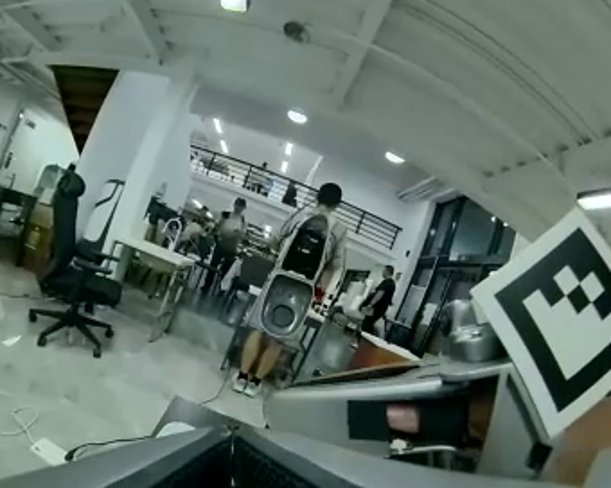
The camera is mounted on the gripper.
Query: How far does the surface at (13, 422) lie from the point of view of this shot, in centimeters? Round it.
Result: Maybe 52 centimeters.
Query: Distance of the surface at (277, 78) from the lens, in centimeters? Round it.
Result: Roughly 271 centimeters.
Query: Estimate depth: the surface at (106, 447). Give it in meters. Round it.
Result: 0.73 meters from the camera.
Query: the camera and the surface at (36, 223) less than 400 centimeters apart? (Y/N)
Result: Y.
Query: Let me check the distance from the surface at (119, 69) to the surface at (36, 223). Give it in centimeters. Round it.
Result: Approximately 208 centimeters.
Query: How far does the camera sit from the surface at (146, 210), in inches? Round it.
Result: The surface at (146, 210) sits about 99 inches away.
